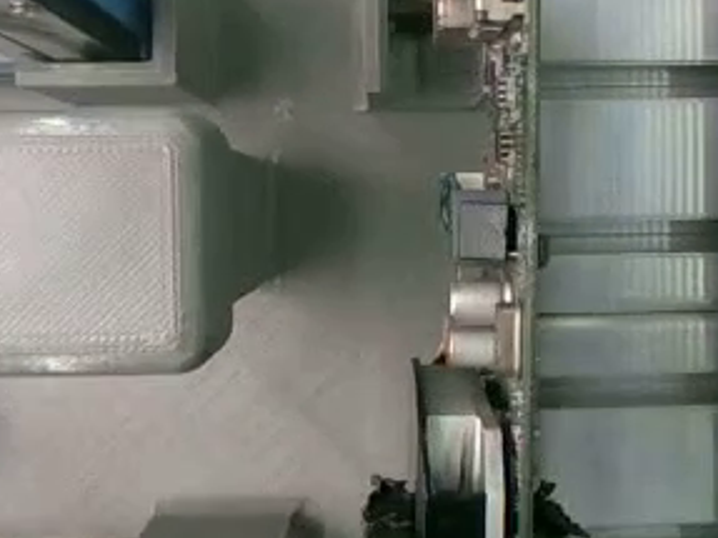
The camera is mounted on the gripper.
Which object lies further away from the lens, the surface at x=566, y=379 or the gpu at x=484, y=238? The surface at x=566, y=379.
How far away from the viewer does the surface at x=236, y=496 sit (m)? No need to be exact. About 0.25 m.
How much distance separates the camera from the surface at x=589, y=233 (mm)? About 251 mm.
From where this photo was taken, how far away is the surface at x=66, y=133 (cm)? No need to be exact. About 11 cm.
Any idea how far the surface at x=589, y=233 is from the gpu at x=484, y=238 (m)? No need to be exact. About 0.12 m.
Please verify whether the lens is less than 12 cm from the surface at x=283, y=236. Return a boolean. False
